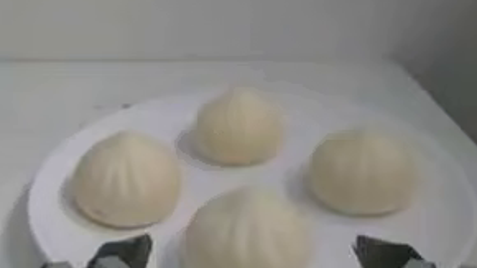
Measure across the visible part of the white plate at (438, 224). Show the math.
Actual size ≈ 31.0 cm
Edges: (32, 188), (474, 197)
Size in pixels = √((474 − 32)² + (197 − 188)²) = 442 px
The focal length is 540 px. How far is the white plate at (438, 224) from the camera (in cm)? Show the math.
Distance = focal length × actual size / size in pixels = 540 × 31.0 / 442 = 37.9 cm
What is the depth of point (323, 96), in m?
0.56
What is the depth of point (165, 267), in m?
0.34
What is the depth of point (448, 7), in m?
0.67
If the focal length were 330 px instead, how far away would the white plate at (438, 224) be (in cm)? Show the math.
Distance = focal length × actual size / size in pixels = 330 × 31.0 / 442 = 23.1 cm
